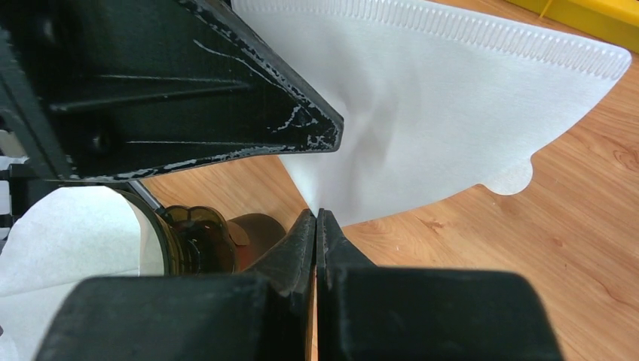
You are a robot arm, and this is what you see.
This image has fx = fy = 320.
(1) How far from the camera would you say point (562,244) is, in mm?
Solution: It's 300 mm away.
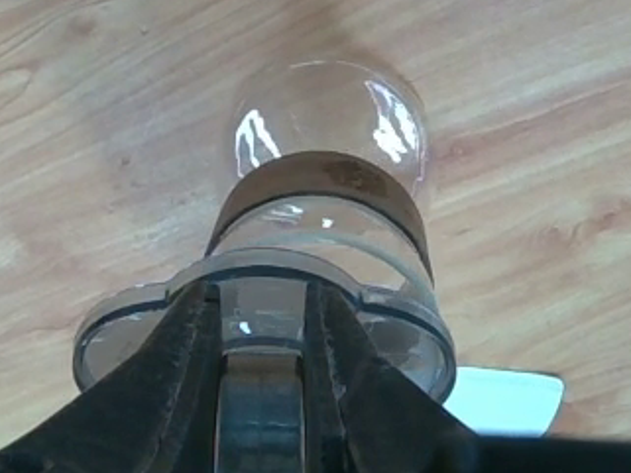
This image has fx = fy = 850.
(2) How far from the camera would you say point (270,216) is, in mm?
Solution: It's 204 mm away.
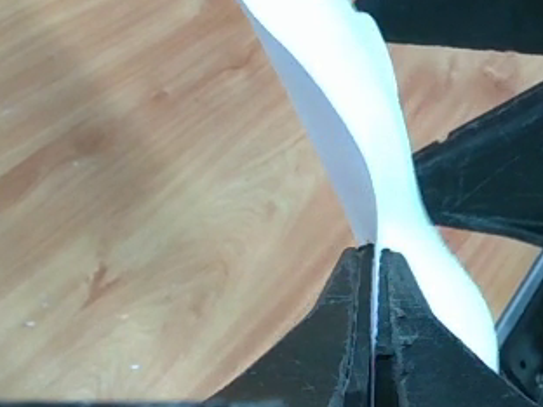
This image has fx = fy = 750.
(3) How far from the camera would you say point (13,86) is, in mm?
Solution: It's 393 mm away.
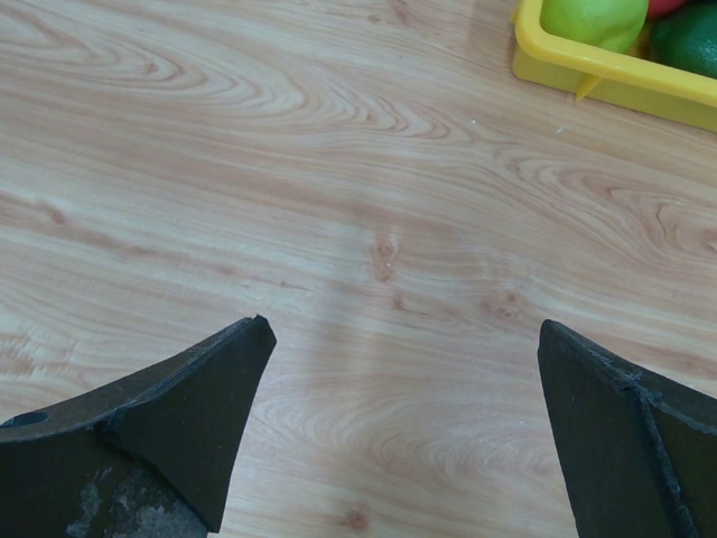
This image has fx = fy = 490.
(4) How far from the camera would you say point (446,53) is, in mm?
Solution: It's 345 mm away.
